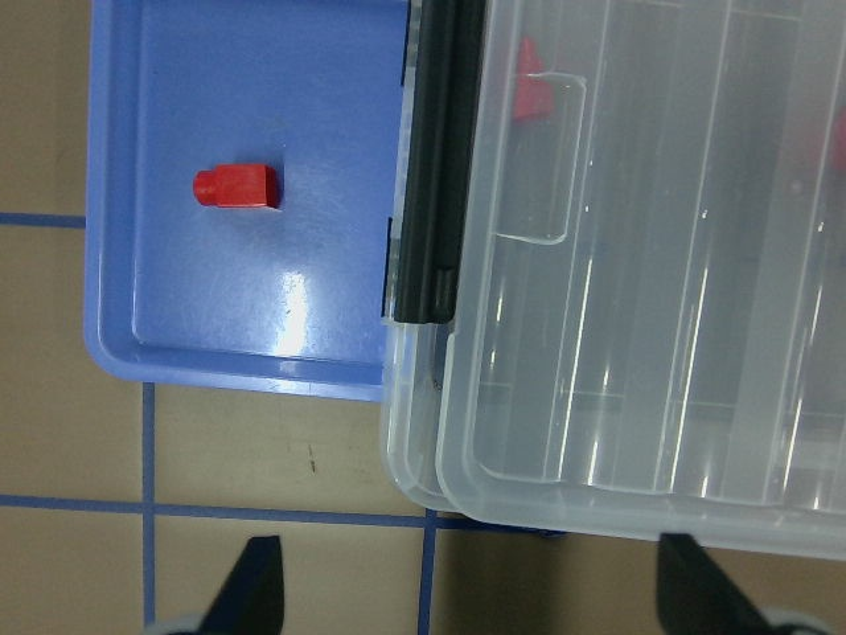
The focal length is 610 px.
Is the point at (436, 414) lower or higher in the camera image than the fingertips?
higher

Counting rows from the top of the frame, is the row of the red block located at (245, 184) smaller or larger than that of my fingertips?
smaller

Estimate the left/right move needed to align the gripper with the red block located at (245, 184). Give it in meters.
left: 0.148

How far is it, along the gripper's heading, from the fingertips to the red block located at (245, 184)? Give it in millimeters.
310

